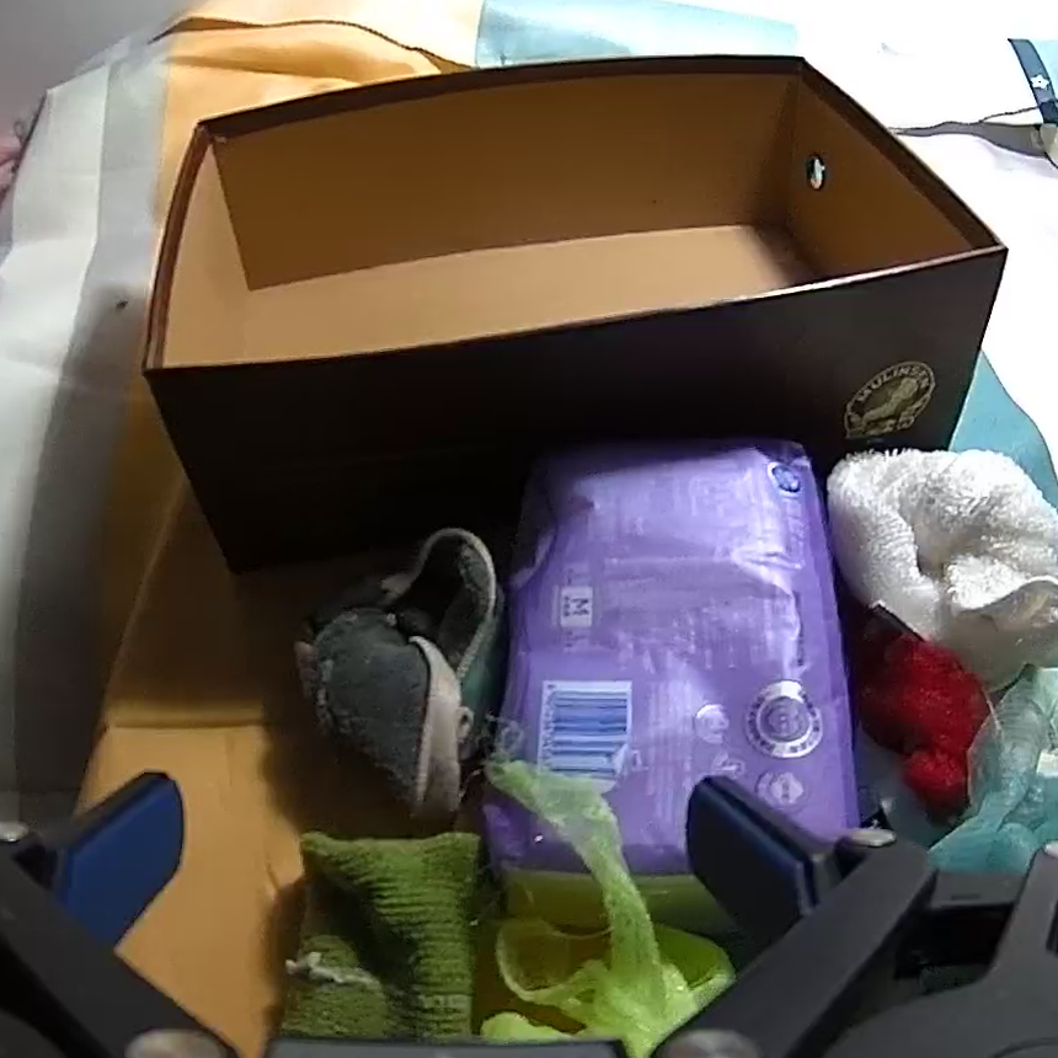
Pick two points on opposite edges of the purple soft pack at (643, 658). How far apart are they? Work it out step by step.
Physical span ~ 10.1 cm
Endpoints: (505, 668), (842, 645)
Span in pixels = sqrt((842 - 505)**2 + (668 - 645)**2) = 338 px
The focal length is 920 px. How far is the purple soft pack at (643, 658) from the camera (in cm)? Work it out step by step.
Distance from the camera = focal length * physical span / span in pixels = 920 * 10.1 / 338 = 27.5 cm
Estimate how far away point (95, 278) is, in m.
0.48
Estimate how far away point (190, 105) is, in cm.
52.7
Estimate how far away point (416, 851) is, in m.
0.25
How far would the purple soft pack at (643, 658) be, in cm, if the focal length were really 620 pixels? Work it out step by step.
Distance from the camera = focal length * physical span / span in pixels = 620 * 10.1 / 338 = 18.5 cm
